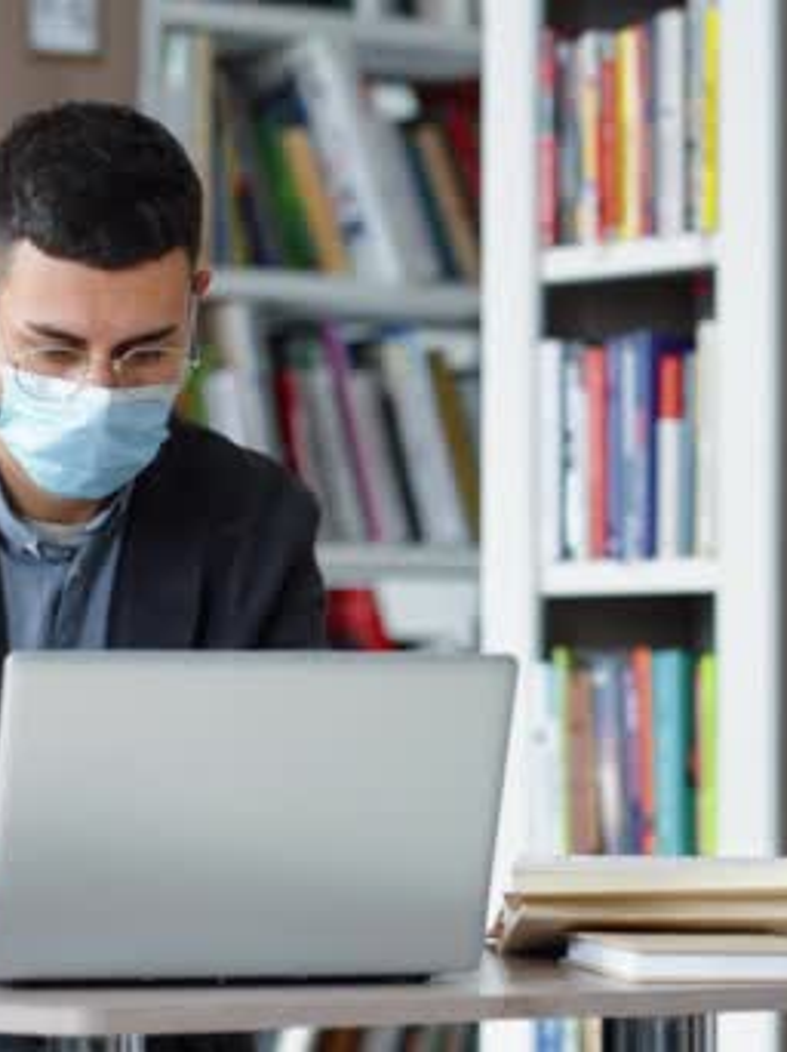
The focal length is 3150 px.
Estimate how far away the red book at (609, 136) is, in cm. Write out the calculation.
Edges: (608, 45), (611, 237)
Actual span ~ 22.8 cm
Span in the image = sqrt((611 - 608)**2 + (237 - 45)**2) = 192 px
Distance from the camera = focal length * actual span / span in the image = 3150 * 22.8 / 192 = 374.1 cm
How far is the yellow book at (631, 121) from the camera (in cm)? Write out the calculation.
Edges: (631, 30), (634, 238)
Actual span ~ 24.6 cm
Span in the image = sqrt((634 - 631)**2 + (238 - 30)**2) = 208 px
Distance from the camera = focal length * actual span / span in the image = 3150 * 24.6 / 208 = 372.5 cm
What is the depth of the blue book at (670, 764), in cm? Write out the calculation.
Edges: (670, 648), (673, 854)
Actual span ~ 23.7 cm
Span in the image = sqrt((673 - 670)**2 + (854 - 648)**2) = 206 px
Distance from the camera = focal length * actual span / span in the image = 3150 * 23.7 / 206 = 362.4 cm
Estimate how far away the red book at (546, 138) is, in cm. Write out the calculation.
Edges: (547, 28), (547, 247)
Actual span ~ 26.3 cm
Span in the image = 247 - 28 = 219 px
Distance from the camera = focal length * actual span / span in the image = 3150 * 26.3 / 219 = 378.3 cm
